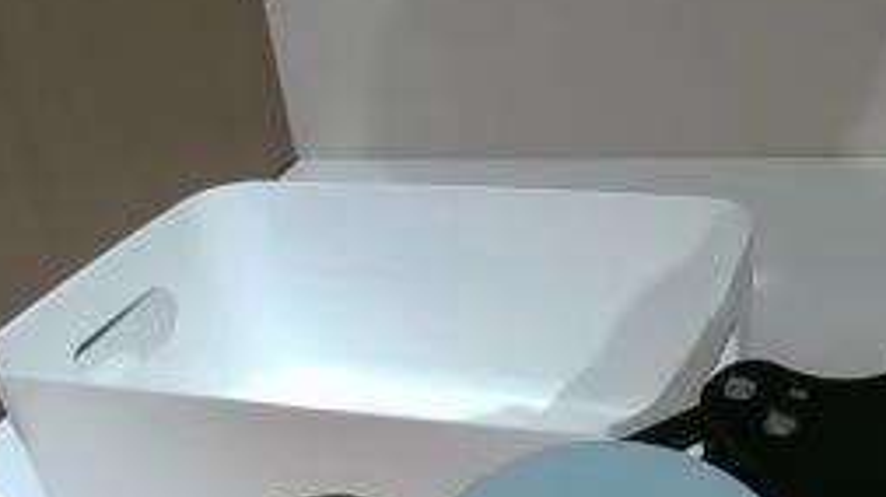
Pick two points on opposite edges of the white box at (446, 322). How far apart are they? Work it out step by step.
Real size ≈ 32.8 cm
Edges: (29, 450), (749, 230)
Size in the image = √((749 - 29)² + (450 - 230)²) = 753 px
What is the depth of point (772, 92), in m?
0.941
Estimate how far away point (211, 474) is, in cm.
53.6
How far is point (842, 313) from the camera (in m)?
0.771
